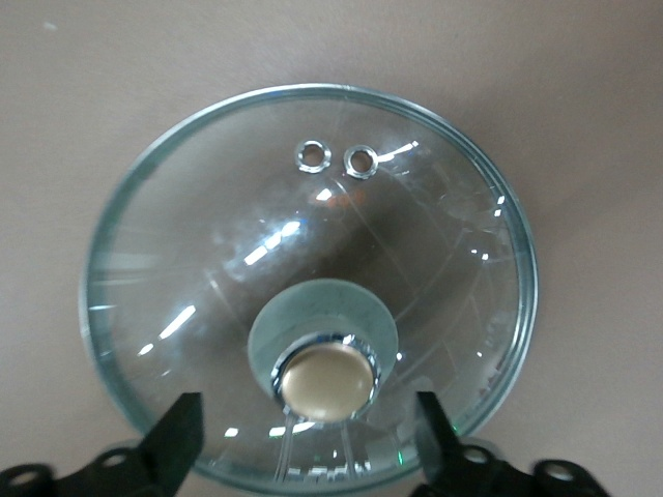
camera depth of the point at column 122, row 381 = 22 centimetres
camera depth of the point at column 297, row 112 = 19 centimetres
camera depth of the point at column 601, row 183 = 21 centimetres
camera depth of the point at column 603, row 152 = 21 centimetres
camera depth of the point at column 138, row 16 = 17 centimetres
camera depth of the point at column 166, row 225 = 20 centimetres
